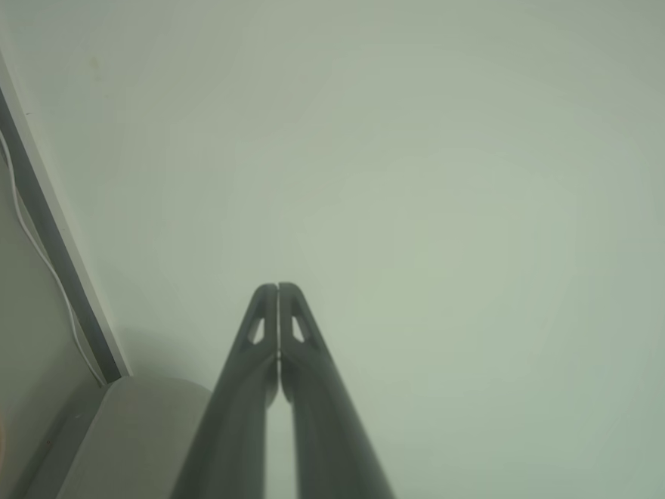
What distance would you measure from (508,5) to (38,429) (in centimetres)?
104.5

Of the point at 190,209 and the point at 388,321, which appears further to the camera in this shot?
the point at 388,321

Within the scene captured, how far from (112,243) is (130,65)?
1.092 ft

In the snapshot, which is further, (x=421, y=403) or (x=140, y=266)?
(x=421, y=403)

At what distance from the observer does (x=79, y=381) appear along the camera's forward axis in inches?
29.26

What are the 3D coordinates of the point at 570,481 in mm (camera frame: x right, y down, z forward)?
(712, 697, 1129)

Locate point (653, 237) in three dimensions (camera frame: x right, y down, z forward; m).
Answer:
(0.593, -0.021, 0.738)

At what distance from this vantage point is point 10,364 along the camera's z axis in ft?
1.80

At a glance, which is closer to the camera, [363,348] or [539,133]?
[539,133]

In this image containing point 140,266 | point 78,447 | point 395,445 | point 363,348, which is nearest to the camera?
point 78,447

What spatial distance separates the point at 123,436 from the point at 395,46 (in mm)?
774

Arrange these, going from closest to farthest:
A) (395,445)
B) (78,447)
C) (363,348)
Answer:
(78,447), (363,348), (395,445)

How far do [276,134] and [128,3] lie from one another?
0.28 meters

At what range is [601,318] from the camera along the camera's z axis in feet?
2.70

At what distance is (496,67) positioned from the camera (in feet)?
1.92

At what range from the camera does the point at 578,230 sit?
72.6 centimetres

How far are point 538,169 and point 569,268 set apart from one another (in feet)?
0.74

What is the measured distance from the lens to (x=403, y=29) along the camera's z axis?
54.9 cm

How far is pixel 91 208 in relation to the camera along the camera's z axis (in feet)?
2.11

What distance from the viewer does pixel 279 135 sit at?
1.991 feet

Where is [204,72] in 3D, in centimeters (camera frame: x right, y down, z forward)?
(-19.5, -27.1, 55.1)

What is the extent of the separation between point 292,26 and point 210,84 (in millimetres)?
149

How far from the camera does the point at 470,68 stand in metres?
0.58
